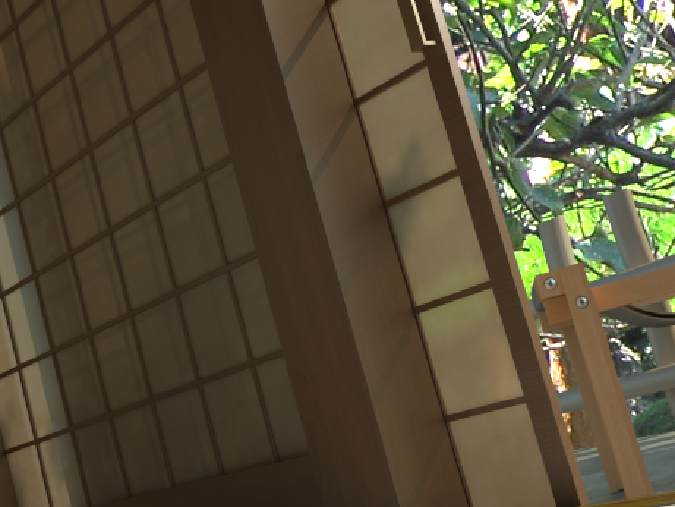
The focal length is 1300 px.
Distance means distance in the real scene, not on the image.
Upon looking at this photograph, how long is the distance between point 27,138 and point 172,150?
0.81 metres

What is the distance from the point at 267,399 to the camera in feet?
10.6

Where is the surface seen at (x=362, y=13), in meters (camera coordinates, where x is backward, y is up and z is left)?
(-2.97, 0.55, -0.06)

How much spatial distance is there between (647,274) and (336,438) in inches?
34.4

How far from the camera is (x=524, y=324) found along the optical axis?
2.70 meters

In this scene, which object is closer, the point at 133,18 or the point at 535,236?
the point at 133,18

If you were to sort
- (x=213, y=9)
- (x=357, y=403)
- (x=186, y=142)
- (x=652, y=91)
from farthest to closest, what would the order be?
(x=652, y=91) → (x=186, y=142) → (x=213, y=9) → (x=357, y=403)

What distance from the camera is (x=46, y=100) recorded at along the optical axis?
3904 mm

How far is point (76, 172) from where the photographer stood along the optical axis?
3.81 metres

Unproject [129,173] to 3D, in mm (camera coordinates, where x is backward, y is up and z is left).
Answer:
(-3595, 223, 581)

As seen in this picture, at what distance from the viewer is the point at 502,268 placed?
8.95 ft

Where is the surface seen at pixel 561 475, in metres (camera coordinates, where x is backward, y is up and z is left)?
(-2.68, -0.45, -0.45)

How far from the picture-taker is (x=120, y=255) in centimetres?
368

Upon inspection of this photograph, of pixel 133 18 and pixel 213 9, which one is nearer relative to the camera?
pixel 213 9

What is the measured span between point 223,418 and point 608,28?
5.99 metres

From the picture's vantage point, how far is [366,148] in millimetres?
3004

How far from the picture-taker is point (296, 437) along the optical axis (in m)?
3.16

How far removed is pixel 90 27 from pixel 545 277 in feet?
4.87

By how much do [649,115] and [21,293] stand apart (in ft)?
17.8

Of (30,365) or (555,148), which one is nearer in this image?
(30,365)

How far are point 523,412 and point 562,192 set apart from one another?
614cm

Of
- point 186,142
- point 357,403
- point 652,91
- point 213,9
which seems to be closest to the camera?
point 357,403

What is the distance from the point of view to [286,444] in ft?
10.5
